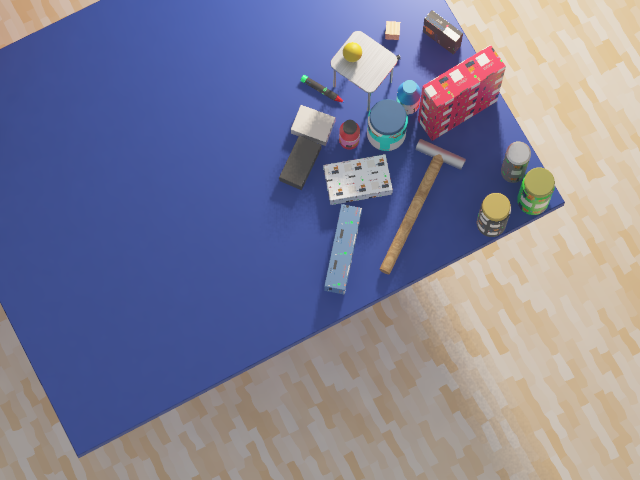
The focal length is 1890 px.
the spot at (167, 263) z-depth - 4.1 meters
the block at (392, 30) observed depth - 4.2 meters
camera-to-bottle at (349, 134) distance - 4.1 meters
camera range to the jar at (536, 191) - 4.0 meters
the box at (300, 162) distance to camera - 4.1 meters
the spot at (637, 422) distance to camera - 4.7 meters
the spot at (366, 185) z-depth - 4.1 meters
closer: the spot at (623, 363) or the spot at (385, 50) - the spot at (385, 50)
